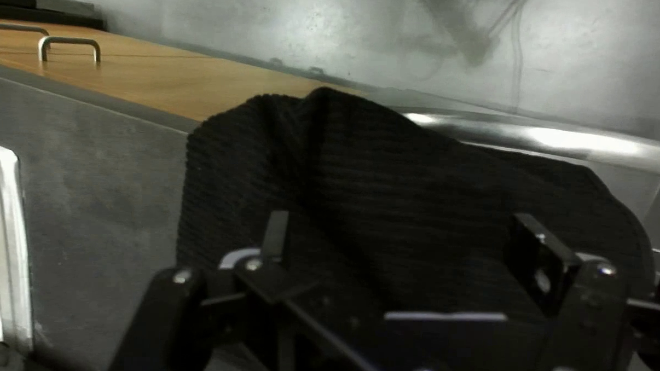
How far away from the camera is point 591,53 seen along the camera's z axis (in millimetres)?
956

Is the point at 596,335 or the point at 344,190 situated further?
the point at 344,190

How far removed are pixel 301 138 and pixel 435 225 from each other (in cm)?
9.9

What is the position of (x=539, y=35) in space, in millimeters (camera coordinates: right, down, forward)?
(505, -361, 974)

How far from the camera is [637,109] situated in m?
0.962

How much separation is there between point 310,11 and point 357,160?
94.3cm

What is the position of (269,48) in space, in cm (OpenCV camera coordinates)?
(-17.1, -38.8, 113.4)

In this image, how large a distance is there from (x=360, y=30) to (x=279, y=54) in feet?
0.774

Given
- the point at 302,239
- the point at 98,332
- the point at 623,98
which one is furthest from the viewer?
the point at 623,98

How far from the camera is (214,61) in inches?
37.29

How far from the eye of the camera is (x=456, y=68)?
1039 mm

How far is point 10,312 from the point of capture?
1.347 ft

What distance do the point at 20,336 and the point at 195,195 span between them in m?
0.315

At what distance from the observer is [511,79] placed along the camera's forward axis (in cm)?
101.6

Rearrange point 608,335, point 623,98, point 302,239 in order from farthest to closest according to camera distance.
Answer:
point 623,98 > point 302,239 > point 608,335

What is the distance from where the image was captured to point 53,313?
0.395m

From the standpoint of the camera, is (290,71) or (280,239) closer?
(280,239)

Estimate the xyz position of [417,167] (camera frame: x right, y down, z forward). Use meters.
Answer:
(0.055, -0.011, 0.250)

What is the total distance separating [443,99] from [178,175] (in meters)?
0.896

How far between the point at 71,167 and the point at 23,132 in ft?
0.181

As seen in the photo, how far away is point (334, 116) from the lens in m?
0.264

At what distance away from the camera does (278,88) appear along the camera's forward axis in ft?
2.479

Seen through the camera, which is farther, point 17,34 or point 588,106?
point 588,106
